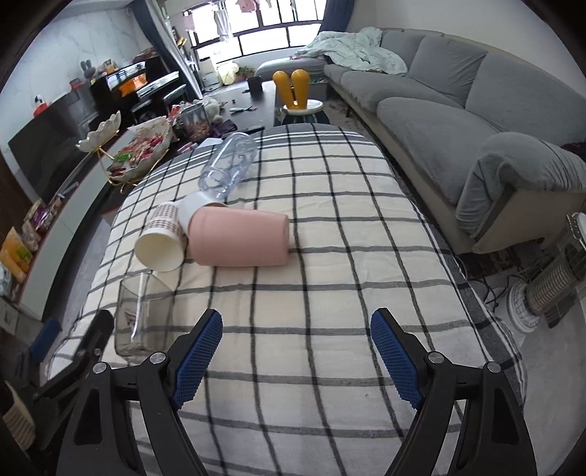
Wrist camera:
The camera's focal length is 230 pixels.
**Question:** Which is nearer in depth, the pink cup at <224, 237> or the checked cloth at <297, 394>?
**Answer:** the checked cloth

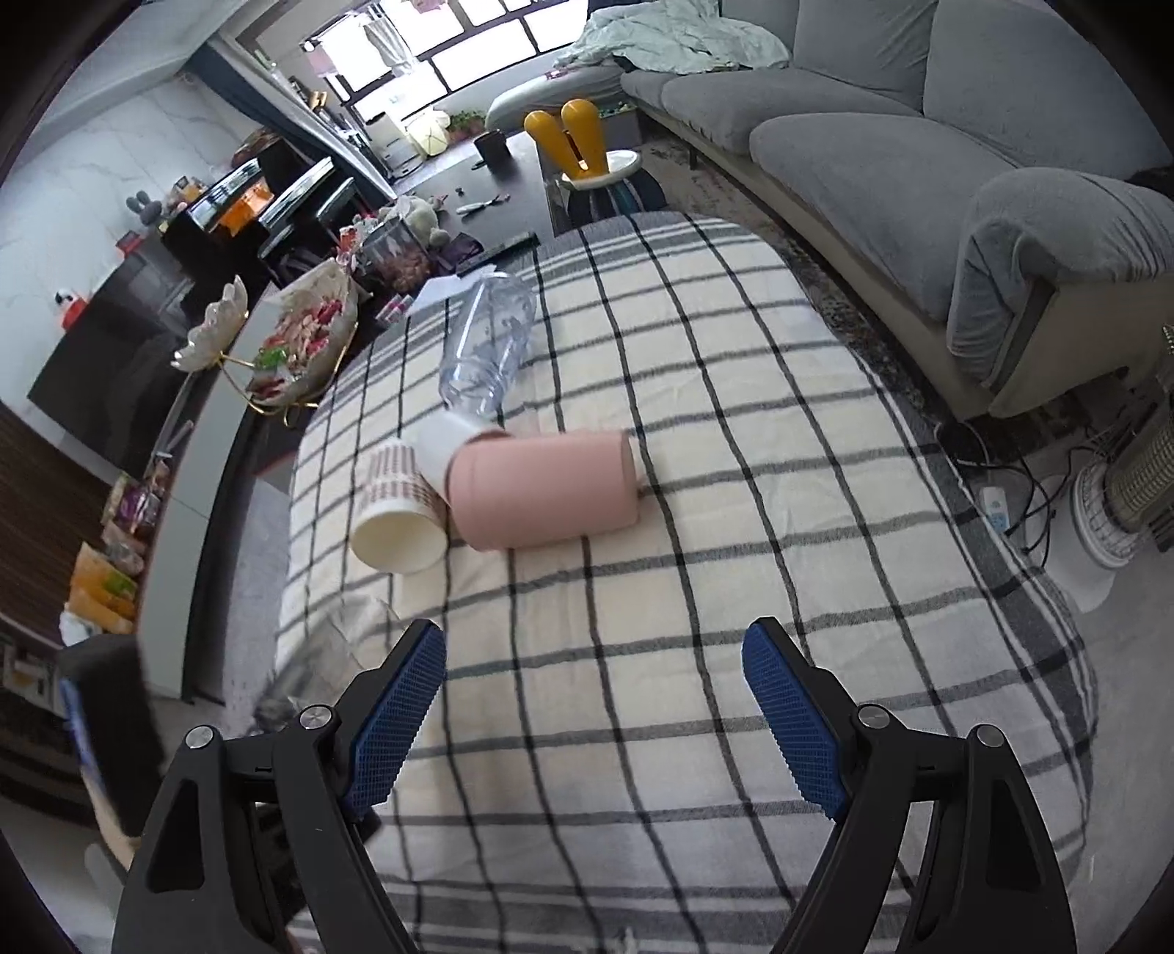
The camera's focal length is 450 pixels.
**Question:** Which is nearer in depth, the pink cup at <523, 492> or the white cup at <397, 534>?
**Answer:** the pink cup

